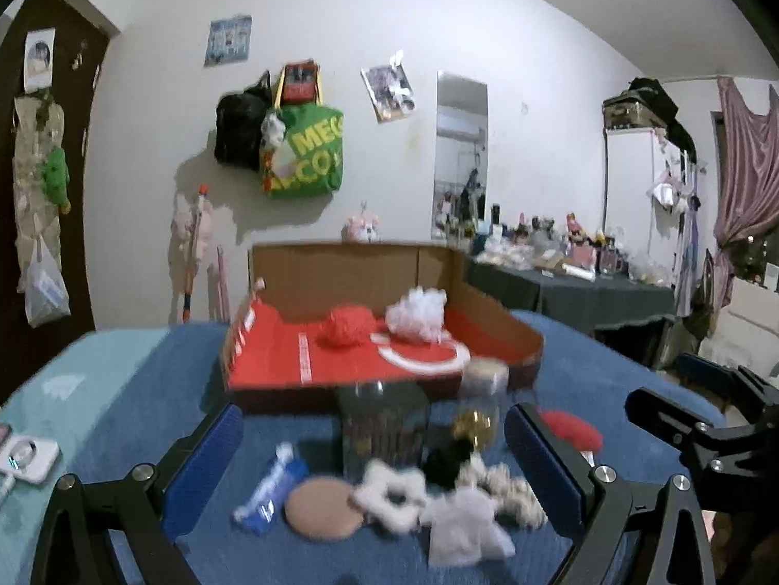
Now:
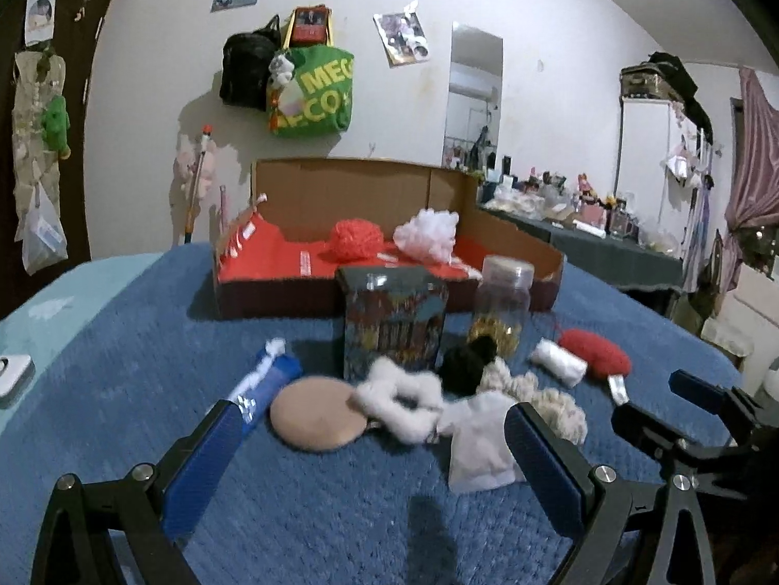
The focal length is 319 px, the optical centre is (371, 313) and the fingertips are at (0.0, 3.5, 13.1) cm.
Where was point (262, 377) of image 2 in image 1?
[276, 483]
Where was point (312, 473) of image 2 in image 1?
[323, 559]
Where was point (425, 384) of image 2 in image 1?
[411, 481]
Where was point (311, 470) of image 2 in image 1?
[321, 557]
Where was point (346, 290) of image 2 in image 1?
[342, 413]
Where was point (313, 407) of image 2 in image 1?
[320, 506]
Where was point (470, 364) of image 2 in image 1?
[449, 463]
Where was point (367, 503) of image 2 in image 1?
[365, 579]
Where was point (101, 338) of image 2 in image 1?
[123, 430]
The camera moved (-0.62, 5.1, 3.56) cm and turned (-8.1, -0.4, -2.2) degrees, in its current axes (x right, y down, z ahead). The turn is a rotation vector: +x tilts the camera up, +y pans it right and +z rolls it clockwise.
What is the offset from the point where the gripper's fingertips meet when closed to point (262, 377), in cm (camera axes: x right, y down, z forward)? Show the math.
In image 1: (276, 483)
Lens distortion: too large to triangulate
Depth ≈ 17.7 cm
Right of the camera ≈ -6.4 cm
Down from the camera ≈ 3.7 cm
From the fingertips = (right, down, depth) - fingertips = (-6.4, 3.7, 17.7) - (0.0, 3.5, 13.1) = (-6.4, 0.2, 4.6) cm
If I closed now, would that point be between the fingertips? no
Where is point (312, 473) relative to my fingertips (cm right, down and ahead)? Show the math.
In image 1: (323, 559)
Lens distortion: too large to triangulate
Depth ≈ 13.6 cm
Right of the camera ≈ -2.8 cm
Down from the camera ≈ 7.6 cm
From the fingertips = (right, down, depth) - fingertips = (-2.8, 7.6, 13.6) - (0.0, 3.5, 13.1) = (-2.8, 4.1, 0.5) cm
If I closed now, would that point be between the fingertips? no
